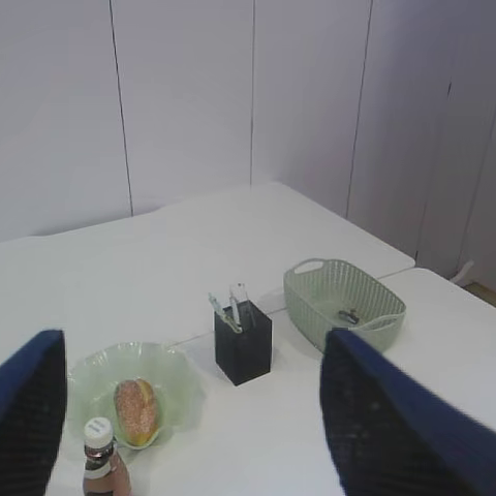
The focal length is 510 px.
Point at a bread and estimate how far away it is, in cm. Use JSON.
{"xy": [135, 403], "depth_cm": 75.1}
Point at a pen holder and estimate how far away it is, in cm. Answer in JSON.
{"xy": [243, 355], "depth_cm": 83.3}
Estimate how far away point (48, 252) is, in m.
1.313
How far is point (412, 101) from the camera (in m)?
1.760
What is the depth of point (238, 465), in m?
0.718
